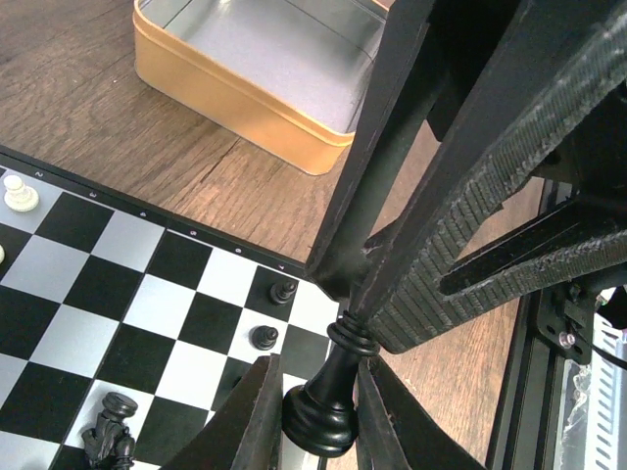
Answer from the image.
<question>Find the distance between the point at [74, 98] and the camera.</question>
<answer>About 0.275 m</answer>
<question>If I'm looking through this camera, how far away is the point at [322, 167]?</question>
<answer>About 0.322 m</answer>
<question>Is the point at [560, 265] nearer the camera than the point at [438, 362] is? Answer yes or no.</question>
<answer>Yes</answer>
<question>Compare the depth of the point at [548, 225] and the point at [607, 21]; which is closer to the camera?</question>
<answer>The point at [607, 21]</answer>
